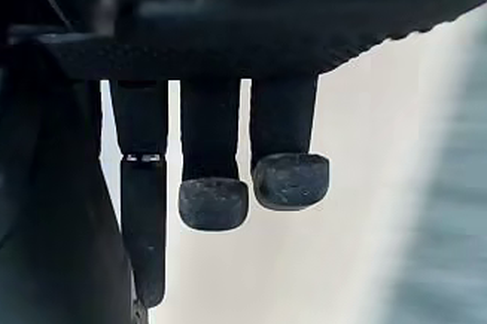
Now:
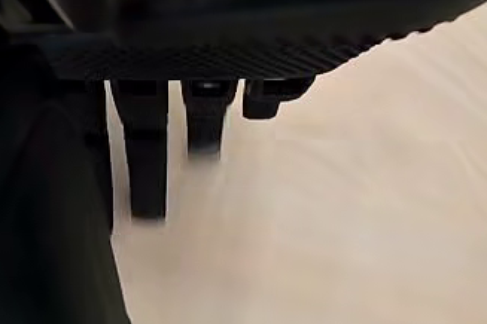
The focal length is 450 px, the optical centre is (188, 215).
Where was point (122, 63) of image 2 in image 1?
on the gripper
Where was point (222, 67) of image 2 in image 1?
on the gripper
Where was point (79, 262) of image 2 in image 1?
on the gripper
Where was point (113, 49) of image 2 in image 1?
on the gripper
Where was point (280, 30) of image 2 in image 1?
on the gripper
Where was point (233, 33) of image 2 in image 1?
on the gripper
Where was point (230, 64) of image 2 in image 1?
on the gripper
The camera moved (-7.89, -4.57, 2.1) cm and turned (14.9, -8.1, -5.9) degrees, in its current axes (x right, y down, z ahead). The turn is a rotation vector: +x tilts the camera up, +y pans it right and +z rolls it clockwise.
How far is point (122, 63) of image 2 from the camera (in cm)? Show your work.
In image 1: it moves with the camera, so can't triangulate
Estimated depth ≈ 7.2 cm
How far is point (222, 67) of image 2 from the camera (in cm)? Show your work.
In image 1: it moves with the camera, so can't triangulate
Estimated depth ≈ 7.6 cm
